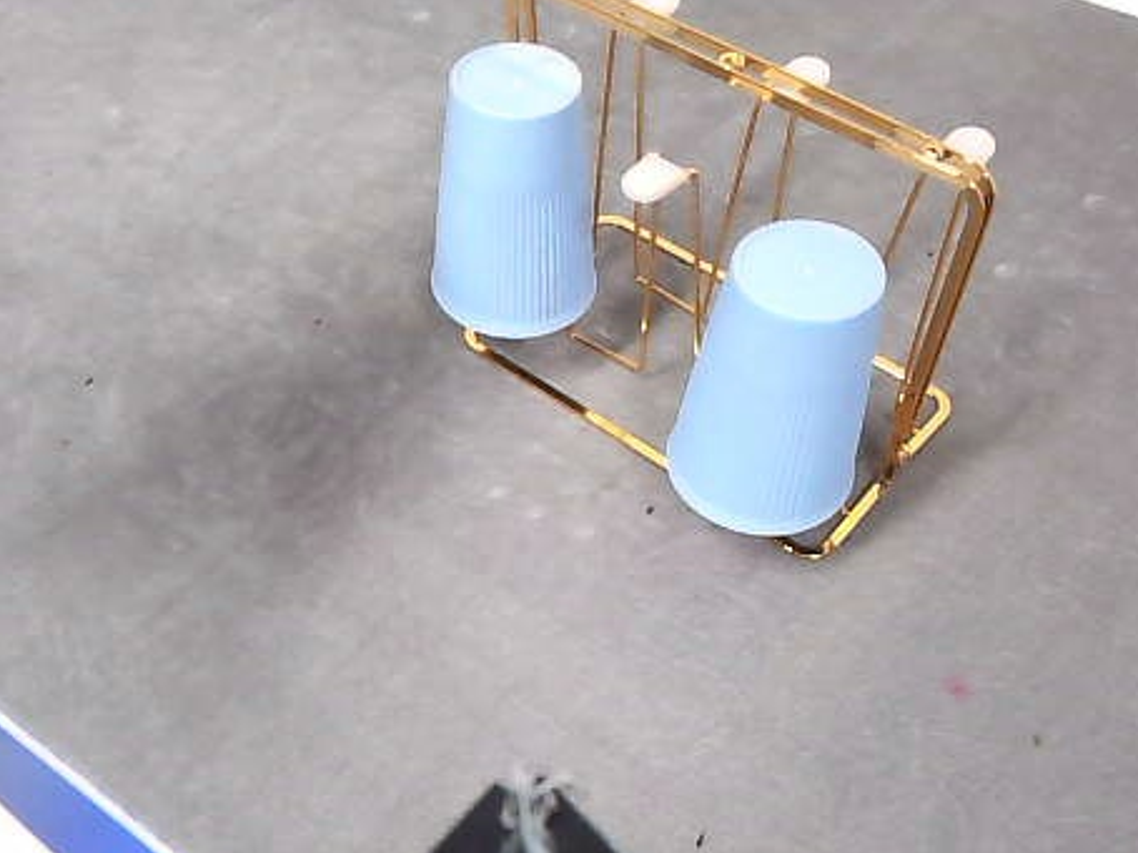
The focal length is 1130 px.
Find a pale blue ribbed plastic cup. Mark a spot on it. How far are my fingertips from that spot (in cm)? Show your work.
Where the fingertips would meet: at (532, 809), depth ≈ 13.4 cm
Pale blue ribbed plastic cup: at (510, 274), depth ≈ 50.1 cm
Ahead = object depth − fingertip depth = 50.1 − 13.4 = 36.7 cm
Right of the fingertips ≈ -1.0 cm
Down from the fingertips ≈ -16.6 cm
Total distance = √(ahead² + right² + down²) = √(36.7² + (-1.0)² + (-16.6)²) = 40.3 cm
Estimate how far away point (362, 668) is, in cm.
49.1
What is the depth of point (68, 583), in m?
0.52
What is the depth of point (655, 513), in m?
0.53
